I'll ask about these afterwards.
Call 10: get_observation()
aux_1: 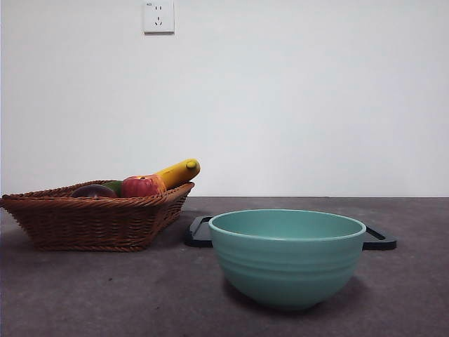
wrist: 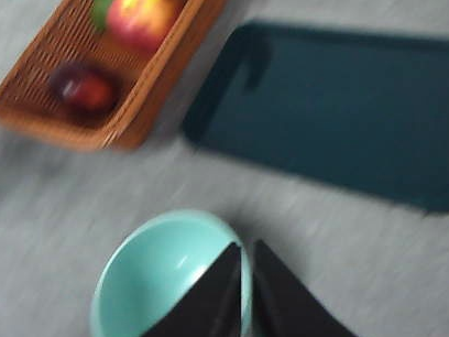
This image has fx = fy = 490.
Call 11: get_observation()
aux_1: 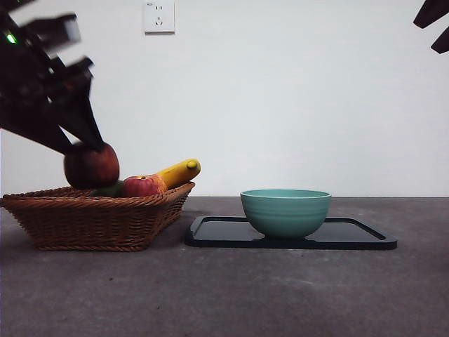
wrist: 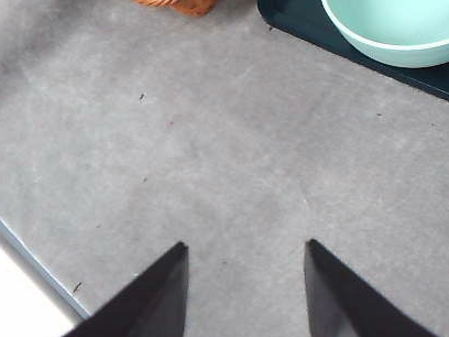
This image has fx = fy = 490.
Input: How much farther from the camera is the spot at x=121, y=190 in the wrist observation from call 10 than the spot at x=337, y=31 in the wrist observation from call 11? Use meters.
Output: 0.127
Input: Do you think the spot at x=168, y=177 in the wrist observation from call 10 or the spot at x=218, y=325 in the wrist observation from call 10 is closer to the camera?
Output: spot at x=218, y=325 in the wrist observation from call 10
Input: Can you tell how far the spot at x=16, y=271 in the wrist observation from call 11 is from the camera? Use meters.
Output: 0.406
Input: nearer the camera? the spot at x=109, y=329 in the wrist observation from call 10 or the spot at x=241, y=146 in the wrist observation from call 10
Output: spot at x=109, y=329 in the wrist observation from call 10
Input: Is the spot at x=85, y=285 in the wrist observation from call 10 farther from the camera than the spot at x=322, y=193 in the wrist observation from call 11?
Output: Yes
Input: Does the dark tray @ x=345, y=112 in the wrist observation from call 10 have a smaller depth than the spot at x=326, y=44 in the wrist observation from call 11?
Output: No
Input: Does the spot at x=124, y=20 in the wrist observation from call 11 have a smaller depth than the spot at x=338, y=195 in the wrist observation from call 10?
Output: No
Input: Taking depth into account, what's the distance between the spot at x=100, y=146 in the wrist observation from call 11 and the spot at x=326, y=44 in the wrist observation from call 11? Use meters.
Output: 0.200
